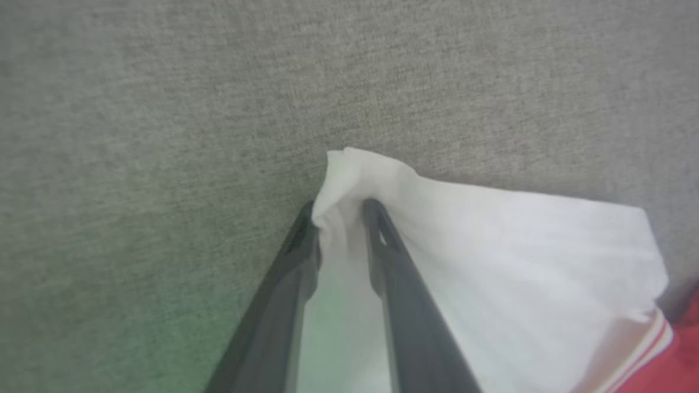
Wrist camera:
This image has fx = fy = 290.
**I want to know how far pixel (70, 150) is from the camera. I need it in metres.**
0.078 metres

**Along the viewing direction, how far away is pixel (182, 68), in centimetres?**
7.9 centimetres

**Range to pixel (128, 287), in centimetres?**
8.5 centimetres

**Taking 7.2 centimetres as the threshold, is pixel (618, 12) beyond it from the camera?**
Yes

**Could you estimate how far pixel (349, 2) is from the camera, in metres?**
0.084 metres

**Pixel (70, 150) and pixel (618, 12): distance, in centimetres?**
18.6 centimetres

